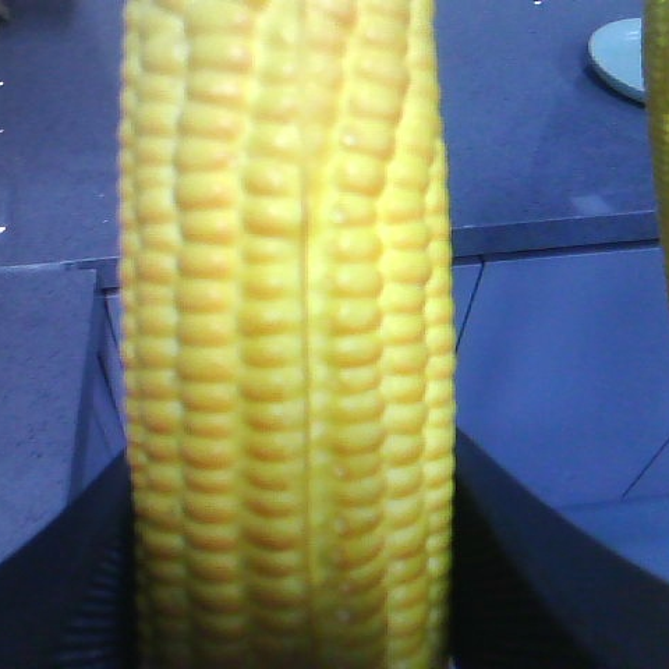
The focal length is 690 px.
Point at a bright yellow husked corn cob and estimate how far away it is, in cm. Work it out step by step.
Location: (287, 351)
Endpoints: (125, 336), (451, 331)
Apparent size = sqrt((451 - 125)^2 + (336 - 331)^2) = 326 px
Physical size ≈ 4.4 cm
Depth = focal length * physical size / apparent size = 690 * 4.4 / 326 = 9.3 cm
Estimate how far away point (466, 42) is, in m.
0.888
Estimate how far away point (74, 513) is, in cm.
9.1
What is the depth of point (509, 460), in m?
1.205
